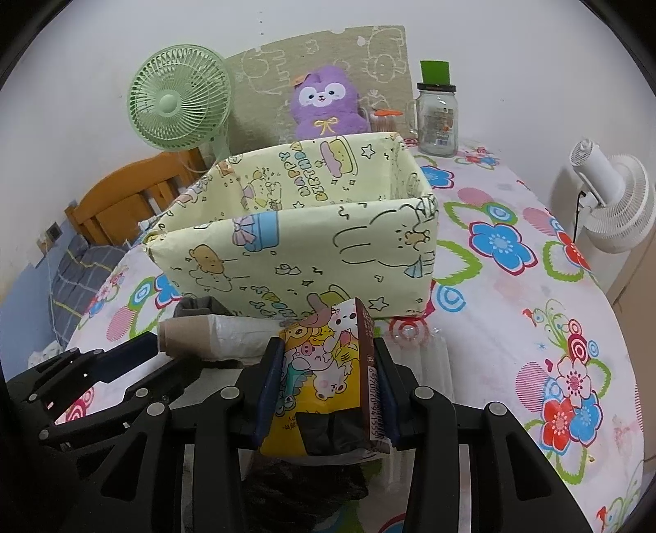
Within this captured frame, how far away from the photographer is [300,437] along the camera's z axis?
0.08 metres

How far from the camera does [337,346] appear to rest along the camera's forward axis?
0.10m

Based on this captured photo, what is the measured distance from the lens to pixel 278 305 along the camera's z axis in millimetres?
177

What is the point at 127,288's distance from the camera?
28.6cm

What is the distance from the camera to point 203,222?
20.8 centimetres

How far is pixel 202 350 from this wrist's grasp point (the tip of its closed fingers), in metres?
0.08

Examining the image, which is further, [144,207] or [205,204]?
[144,207]

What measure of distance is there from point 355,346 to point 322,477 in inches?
2.73

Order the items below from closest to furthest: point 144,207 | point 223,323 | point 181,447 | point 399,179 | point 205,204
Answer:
point 181,447, point 223,323, point 399,179, point 205,204, point 144,207

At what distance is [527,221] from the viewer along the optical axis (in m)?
0.23

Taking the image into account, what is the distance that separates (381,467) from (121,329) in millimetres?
308

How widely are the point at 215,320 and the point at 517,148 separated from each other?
71.0 cm

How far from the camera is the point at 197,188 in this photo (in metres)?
0.20

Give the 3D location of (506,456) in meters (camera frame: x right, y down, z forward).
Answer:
(0.050, 0.048, 0.043)

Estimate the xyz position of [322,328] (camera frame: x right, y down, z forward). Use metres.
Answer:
(-0.002, 0.022, 0.117)

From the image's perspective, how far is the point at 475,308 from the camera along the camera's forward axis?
0.17 m

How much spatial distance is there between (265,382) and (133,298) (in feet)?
0.98

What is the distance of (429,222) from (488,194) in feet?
0.82

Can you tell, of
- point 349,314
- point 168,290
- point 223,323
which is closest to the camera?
point 349,314

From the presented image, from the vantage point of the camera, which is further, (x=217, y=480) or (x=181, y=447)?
(x=181, y=447)

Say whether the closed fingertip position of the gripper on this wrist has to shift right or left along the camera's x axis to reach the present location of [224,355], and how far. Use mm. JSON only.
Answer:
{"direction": "left", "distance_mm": 64}

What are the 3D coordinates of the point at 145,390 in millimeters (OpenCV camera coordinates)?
(-83, 51, 87)

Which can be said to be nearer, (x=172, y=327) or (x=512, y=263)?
(x=172, y=327)

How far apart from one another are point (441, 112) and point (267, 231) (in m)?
0.40

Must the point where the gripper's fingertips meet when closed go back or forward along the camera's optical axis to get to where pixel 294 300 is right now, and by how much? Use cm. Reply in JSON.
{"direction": "forward", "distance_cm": 4.1}

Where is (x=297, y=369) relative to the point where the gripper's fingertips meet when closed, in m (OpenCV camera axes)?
(-0.014, 0.002, -0.024)

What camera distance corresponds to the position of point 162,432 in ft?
0.17
